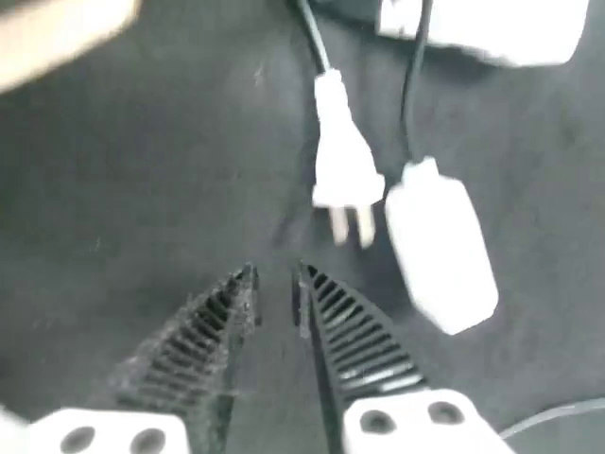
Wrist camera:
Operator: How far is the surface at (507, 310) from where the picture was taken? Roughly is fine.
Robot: I'd estimate 0.19 meters.
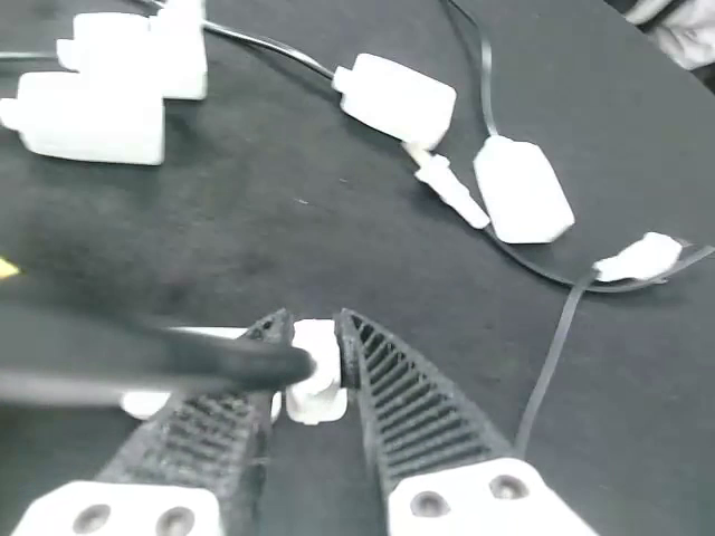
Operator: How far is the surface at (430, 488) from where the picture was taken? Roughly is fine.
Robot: I'd estimate 0.08 meters.
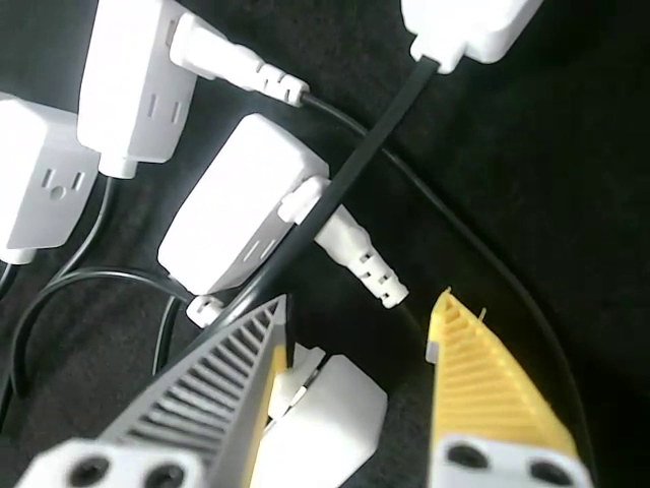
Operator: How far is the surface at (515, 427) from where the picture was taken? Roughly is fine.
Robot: I'd estimate 0.08 meters.
